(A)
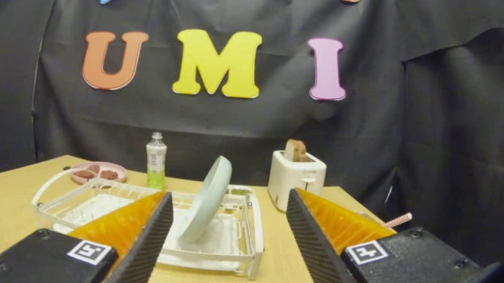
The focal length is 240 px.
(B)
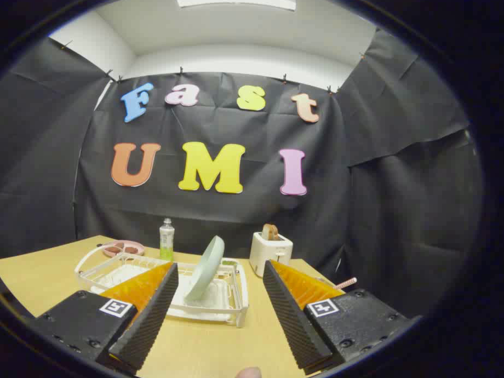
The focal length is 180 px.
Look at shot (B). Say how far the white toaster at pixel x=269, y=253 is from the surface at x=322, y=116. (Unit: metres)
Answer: 1.066 meters
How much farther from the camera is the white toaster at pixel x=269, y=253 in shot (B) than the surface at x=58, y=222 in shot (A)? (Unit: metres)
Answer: 0.299 meters
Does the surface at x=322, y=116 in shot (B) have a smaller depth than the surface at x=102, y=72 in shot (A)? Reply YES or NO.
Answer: NO
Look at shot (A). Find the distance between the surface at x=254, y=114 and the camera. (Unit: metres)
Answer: 0.898 meters
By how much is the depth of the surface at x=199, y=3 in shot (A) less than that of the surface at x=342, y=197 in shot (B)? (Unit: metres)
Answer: 0.207 meters
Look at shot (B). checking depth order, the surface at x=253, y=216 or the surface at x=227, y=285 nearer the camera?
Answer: The surface at x=227, y=285
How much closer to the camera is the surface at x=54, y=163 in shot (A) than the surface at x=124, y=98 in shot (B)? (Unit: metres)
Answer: 0.133 meters
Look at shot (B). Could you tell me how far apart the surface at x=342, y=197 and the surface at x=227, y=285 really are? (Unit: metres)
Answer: 0.880 meters
